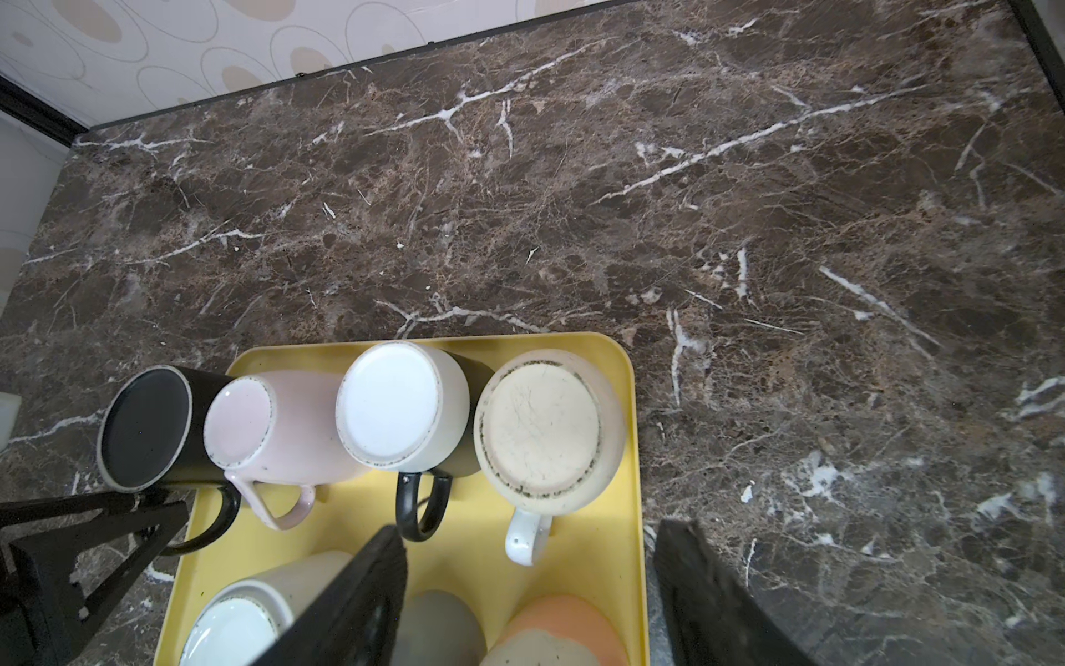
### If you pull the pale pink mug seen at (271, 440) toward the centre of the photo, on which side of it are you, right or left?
right

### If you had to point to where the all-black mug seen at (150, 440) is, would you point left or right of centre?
left

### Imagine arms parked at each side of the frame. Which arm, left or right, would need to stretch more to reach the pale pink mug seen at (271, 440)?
right

